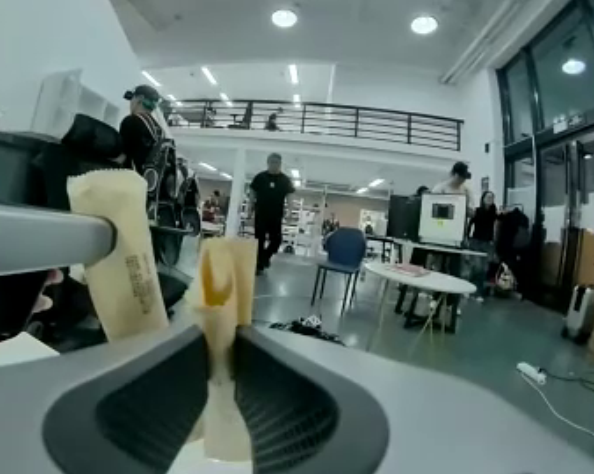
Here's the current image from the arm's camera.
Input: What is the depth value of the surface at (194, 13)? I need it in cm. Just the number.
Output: 471.1
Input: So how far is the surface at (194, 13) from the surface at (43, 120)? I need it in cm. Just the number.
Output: 548.6
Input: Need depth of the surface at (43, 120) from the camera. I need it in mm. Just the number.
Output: 1516
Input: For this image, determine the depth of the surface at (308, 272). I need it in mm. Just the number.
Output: 4358
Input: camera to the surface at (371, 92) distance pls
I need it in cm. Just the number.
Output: 601.1
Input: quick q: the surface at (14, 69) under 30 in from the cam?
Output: no
